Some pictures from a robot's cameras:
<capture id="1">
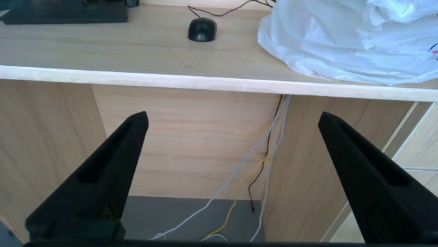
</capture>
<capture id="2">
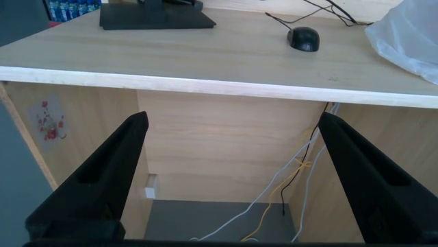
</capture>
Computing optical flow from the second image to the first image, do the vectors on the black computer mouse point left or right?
Left
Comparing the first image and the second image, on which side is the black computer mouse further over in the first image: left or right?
Left
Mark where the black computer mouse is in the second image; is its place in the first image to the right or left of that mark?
Left
